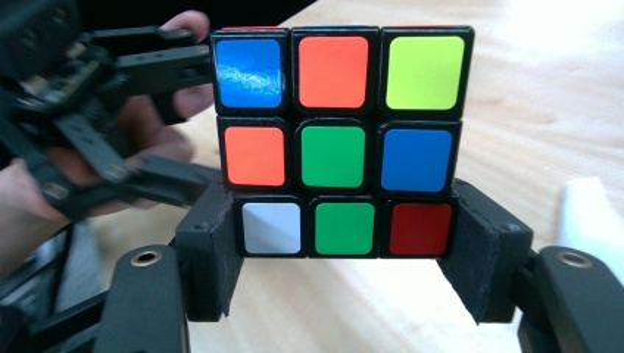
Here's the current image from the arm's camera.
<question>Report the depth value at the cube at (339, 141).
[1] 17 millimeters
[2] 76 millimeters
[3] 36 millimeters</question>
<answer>[2] 76 millimeters</answer>
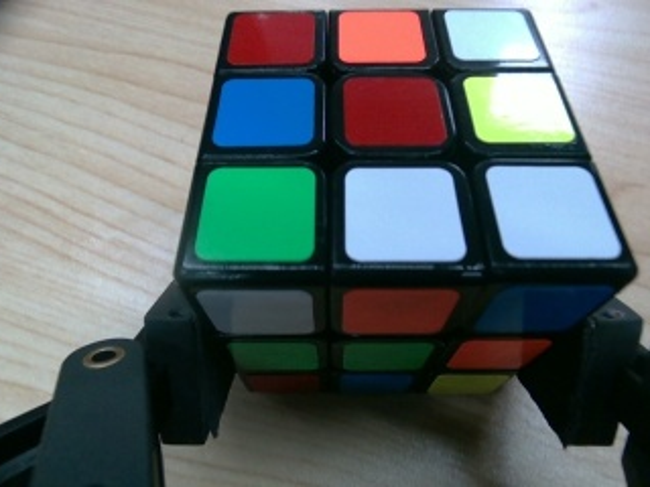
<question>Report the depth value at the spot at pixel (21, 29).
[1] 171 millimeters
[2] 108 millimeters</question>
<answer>[1] 171 millimeters</answer>
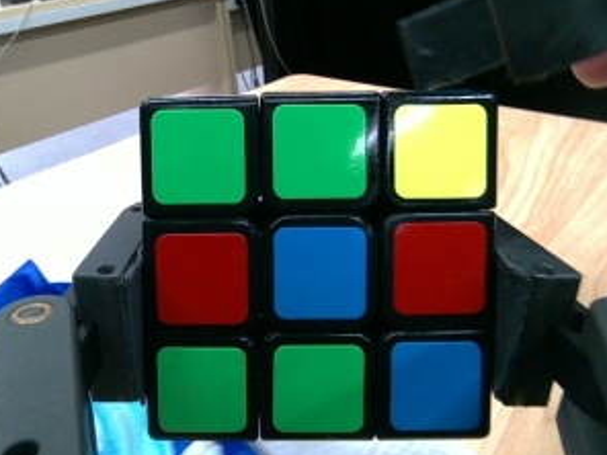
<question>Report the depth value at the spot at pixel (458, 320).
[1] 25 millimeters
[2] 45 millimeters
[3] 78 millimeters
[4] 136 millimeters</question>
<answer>[3] 78 millimeters</answer>
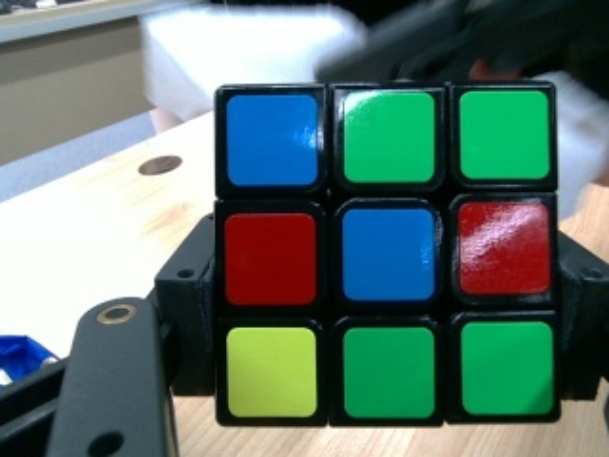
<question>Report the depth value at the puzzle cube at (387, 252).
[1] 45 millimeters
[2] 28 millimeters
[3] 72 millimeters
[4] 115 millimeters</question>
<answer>[3] 72 millimeters</answer>
